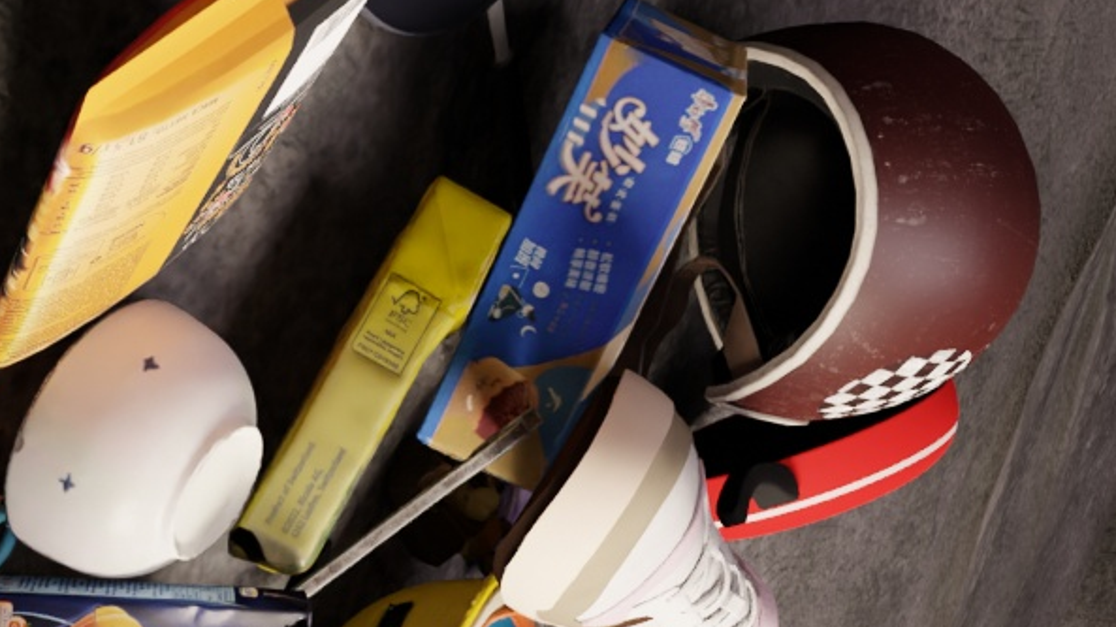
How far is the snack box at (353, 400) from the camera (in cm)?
76.6
